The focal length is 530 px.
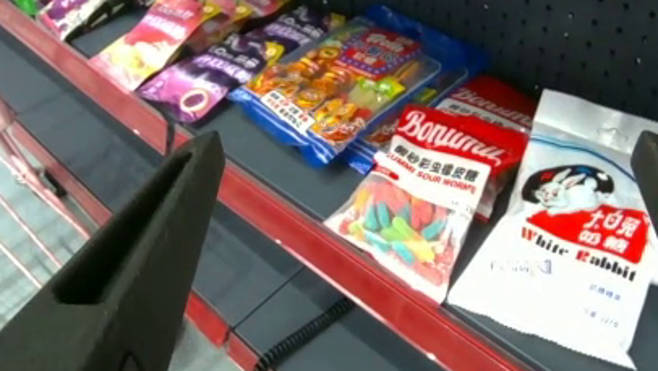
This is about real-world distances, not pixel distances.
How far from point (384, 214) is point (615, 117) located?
0.222m

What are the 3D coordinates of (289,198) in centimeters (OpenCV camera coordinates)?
(-3.6, 1.3, 52.2)

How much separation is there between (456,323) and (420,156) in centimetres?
15.5

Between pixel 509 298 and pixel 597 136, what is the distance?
17.5 centimetres

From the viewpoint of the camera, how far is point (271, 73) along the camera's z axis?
0.608 m

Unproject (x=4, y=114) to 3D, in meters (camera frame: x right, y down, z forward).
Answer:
(-0.598, -0.133, 1.052)

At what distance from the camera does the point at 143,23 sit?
0.734 meters

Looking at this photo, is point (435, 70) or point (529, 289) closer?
point (529, 289)

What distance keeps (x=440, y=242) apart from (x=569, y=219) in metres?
0.106

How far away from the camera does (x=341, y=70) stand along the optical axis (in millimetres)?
596

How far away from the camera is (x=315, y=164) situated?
0.521 metres

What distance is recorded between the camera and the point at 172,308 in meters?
0.101

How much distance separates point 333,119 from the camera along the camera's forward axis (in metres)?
0.544

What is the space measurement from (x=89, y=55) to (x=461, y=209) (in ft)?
1.872

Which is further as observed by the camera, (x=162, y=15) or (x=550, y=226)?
(x=162, y=15)

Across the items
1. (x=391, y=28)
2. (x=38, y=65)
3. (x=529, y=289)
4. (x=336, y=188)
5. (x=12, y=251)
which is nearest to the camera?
(x=529, y=289)

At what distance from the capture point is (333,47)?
62.7 centimetres

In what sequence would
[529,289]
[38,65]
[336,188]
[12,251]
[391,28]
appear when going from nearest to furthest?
[529,289], [336,188], [391,28], [12,251], [38,65]

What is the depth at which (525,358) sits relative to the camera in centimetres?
38.3

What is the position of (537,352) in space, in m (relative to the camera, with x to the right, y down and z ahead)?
(0.154, 0.123, 0.382)

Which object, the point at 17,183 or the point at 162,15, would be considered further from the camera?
the point at 17,183

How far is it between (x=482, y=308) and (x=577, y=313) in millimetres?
70

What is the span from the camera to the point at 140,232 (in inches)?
3.84
